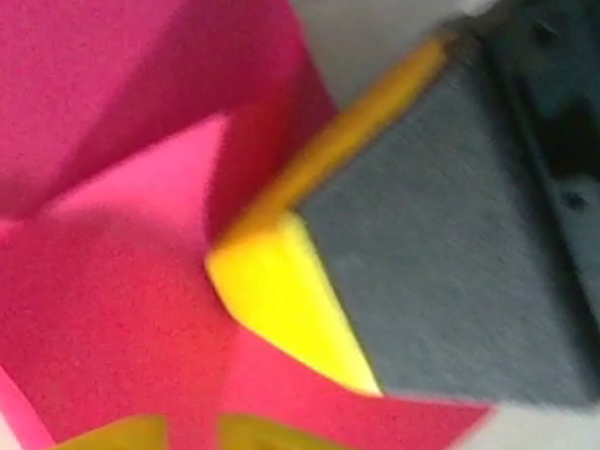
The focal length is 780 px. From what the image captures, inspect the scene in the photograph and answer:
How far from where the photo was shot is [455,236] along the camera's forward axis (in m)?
0.120

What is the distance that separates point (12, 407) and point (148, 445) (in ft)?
0.222

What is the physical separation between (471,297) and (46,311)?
0.245 ft

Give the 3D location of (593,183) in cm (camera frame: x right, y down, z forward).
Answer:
(4.2, -0.6, 11.9)

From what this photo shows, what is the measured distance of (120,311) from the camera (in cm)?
14.9

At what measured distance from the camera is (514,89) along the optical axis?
0.383 feet

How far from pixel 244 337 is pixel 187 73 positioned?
0.056m

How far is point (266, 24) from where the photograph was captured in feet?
0.546

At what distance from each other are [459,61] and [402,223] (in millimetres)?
25

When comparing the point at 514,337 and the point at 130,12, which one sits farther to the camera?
the point at 130,12

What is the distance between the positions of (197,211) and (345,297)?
44mm

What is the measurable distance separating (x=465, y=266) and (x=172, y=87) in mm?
69

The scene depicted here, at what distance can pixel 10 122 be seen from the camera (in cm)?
13.6

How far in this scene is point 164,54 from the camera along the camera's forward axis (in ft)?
0.502

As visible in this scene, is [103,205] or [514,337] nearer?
[514,337]

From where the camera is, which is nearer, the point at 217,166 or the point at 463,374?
the point at 463,374

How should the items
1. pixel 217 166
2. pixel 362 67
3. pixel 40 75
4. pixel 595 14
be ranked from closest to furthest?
pixel 595 14 → pixel 40 75 → pixel 217 166 → pixel 362 67

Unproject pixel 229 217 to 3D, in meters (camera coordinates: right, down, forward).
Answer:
(-0.015, -0.002, 0.161)

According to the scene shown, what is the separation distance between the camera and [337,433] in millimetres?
178

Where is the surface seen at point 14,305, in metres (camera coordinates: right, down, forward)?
(-0.052, 0.015, 0.137)

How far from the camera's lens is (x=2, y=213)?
13.5cm

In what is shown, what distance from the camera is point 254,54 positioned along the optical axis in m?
0.165

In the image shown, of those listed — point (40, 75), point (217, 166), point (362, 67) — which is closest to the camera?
point (40, 75)
